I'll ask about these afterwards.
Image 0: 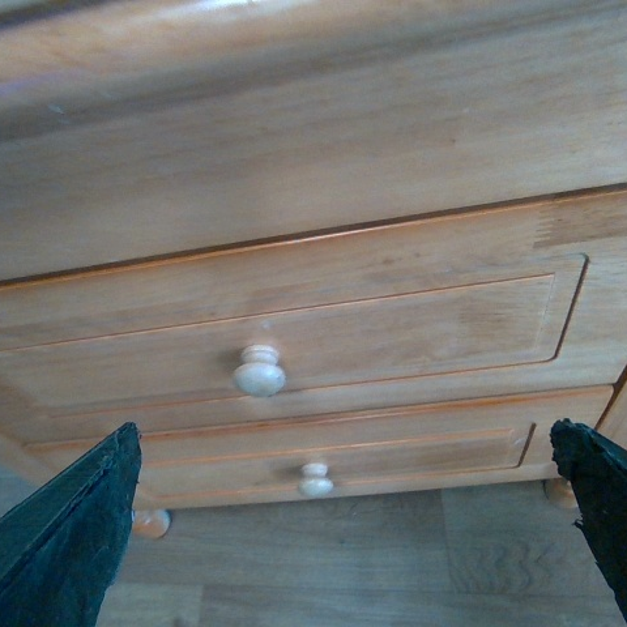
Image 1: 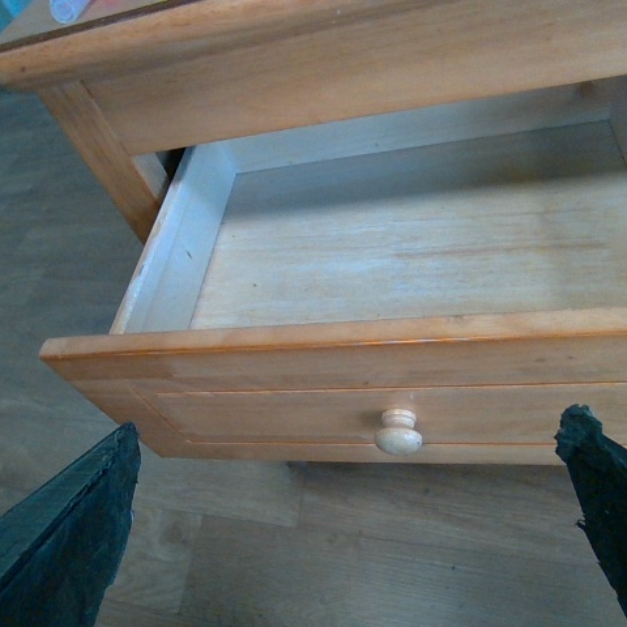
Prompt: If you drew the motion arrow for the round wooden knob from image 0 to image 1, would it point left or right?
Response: right

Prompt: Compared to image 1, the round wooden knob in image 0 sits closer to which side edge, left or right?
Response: left

